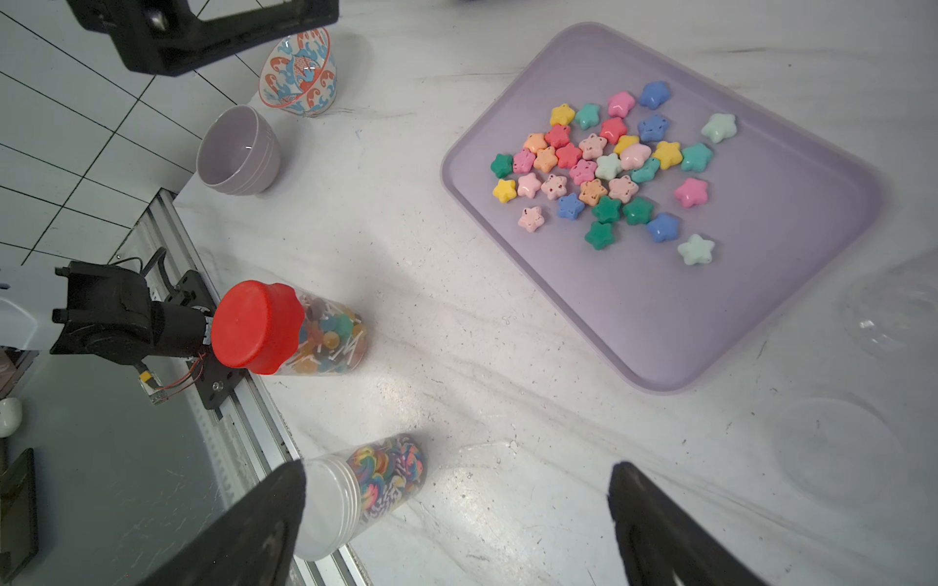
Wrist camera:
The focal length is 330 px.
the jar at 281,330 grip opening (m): 0.07
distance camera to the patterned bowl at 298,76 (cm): 47
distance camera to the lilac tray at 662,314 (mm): 269
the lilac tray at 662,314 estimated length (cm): 31
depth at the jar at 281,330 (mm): 257
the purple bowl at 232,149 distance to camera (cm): 47
